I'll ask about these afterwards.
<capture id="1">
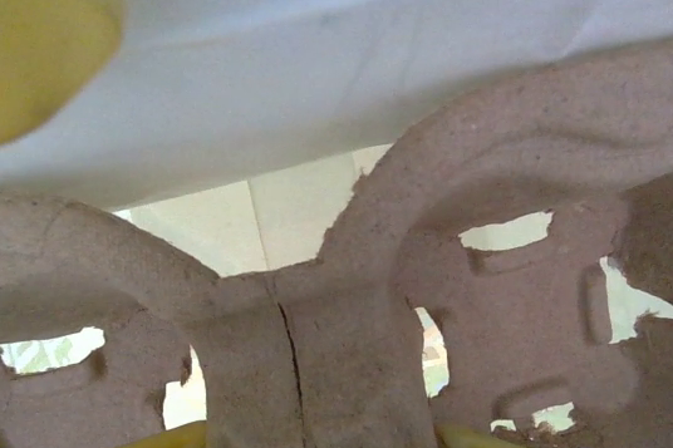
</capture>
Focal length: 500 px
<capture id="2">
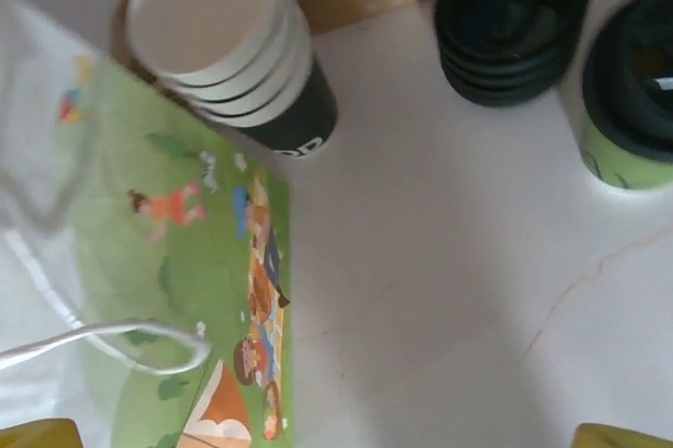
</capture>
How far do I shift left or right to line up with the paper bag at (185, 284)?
Something like 7.1 cm to the left.

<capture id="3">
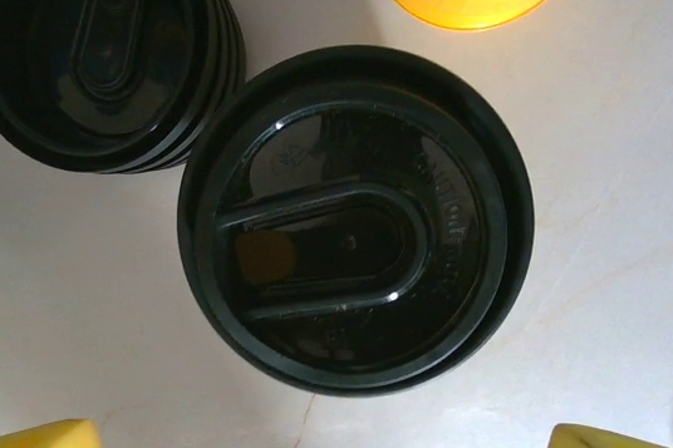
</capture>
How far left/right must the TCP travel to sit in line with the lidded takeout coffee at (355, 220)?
0.7 cm to the right, roughly.

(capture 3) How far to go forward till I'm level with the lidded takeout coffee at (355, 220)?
That'd be 3.8 cm.

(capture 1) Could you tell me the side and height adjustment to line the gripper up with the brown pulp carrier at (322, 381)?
The offset is 0.1 cm to the left and 2.8 cm up.

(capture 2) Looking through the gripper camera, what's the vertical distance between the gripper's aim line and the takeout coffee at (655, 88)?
Move 4.7 cm up.

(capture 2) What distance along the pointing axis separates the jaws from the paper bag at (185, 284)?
15.3 cm in the pointing direction.

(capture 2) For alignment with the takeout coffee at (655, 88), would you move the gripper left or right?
Right for the takeout coffee at (655, 88).

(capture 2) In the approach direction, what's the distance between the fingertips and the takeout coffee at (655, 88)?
15.9 cm from the fingertips.

